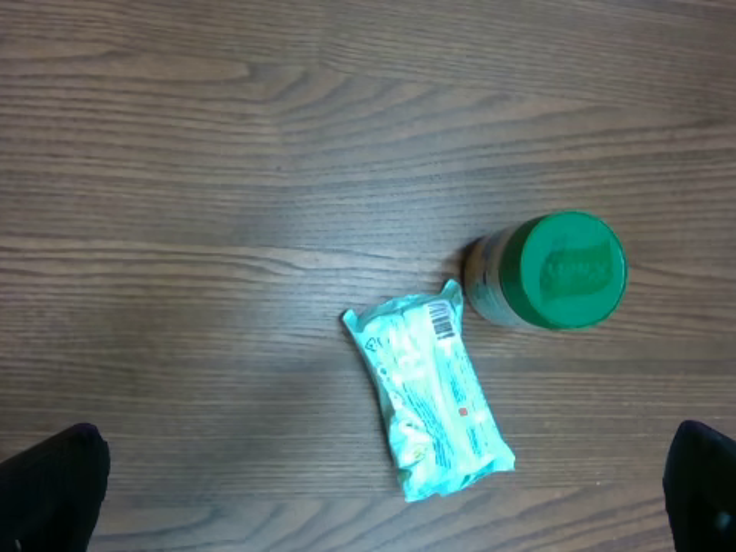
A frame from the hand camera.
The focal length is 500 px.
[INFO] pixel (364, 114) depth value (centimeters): 34.2
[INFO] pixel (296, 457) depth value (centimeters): 31.9
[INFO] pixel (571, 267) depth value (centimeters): 26.9
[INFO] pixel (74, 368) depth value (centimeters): 29.8
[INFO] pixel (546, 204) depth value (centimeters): 36.3
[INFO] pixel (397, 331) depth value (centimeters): 31.3
